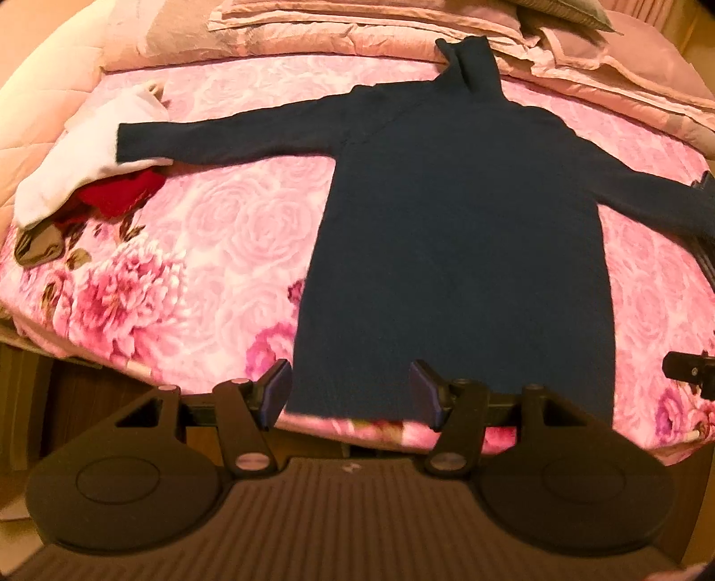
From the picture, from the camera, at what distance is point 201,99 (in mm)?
618

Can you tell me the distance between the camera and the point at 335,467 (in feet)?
0.20

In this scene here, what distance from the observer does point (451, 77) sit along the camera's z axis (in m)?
0.55

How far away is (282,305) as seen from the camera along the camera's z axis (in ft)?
1.35

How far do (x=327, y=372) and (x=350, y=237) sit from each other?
0.594 feet

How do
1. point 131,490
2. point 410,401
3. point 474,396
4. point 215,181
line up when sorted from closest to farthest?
point 131,490 → point 474,396 → point 410,401 → point 215,181

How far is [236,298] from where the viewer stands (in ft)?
1.37

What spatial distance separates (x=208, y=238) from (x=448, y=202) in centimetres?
35.8

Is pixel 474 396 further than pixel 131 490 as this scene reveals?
Yes

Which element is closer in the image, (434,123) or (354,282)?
(354,282)

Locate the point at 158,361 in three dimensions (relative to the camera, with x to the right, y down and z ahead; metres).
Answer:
(-0.260, 0.107, 0.385)

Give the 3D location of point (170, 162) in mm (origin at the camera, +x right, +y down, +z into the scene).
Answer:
(-318, -213, 494)

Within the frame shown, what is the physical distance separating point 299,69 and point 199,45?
0.31m

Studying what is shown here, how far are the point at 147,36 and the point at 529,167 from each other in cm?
103.7

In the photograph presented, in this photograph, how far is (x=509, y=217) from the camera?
0.45 m

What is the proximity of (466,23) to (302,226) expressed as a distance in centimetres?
58.2

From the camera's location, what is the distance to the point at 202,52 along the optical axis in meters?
0.65

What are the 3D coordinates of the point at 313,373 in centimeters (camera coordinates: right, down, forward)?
(-4.4, 10.5, 37.0)

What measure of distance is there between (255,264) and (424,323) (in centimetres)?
23.5

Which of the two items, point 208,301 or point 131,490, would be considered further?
point 208,301

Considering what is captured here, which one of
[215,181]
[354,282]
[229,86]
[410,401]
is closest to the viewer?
[410,401]

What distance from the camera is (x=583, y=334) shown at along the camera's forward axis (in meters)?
0.37

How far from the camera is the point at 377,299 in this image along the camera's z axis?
40.6 centimetres
